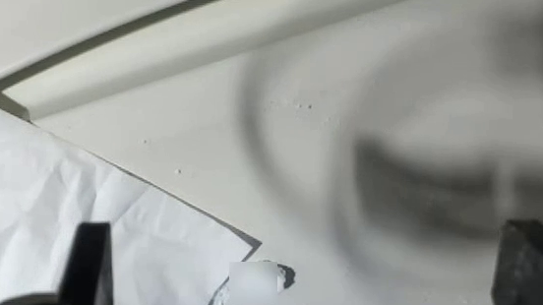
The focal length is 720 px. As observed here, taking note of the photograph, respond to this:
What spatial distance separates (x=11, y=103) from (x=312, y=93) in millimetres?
149

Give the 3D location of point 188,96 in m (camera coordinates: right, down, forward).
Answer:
(-0.040, -0.026, 0.340)

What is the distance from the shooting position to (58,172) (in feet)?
1.099

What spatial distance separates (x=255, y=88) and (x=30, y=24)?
11.3cm

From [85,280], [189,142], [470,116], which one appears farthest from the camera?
[470,116]

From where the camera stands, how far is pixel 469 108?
0.375m

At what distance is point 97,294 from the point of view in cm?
12.6

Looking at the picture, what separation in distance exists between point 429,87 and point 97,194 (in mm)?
170

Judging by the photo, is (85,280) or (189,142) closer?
(85,280)

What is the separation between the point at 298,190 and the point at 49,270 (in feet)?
0.430

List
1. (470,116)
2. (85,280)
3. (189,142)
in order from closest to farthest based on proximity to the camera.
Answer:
(85,280) → (189,142) → (470,116)

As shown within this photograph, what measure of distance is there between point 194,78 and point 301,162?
0.227 feet

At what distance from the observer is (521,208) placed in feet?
1.299

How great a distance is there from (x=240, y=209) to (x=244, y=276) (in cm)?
3.9

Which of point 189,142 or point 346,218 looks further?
point 346,218

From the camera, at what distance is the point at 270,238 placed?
1.220ft

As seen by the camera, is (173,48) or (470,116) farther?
(470,116)

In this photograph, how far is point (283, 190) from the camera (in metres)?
0.365

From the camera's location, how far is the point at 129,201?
1.136ft

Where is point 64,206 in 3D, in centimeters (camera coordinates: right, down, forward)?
(-10.1, 2.6, 34.0)

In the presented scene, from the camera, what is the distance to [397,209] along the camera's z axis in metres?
0.381

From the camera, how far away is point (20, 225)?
1.114ft

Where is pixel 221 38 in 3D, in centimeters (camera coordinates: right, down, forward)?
(-2.4, -5.5, 34.7)
